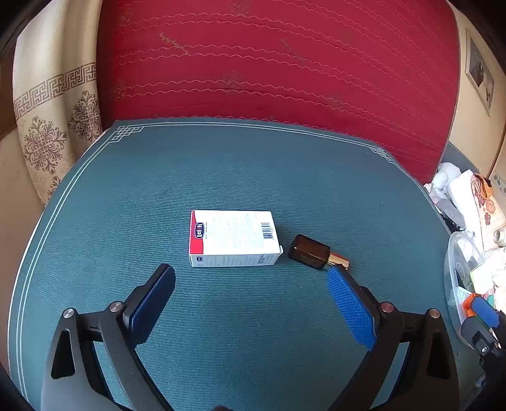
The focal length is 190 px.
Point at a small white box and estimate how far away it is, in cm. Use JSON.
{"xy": [224, 239], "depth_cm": 15.4}
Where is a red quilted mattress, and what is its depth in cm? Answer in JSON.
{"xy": [371, 70], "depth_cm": 40.7}
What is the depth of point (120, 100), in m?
0.37
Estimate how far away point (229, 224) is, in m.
0.17
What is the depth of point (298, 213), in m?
0.22
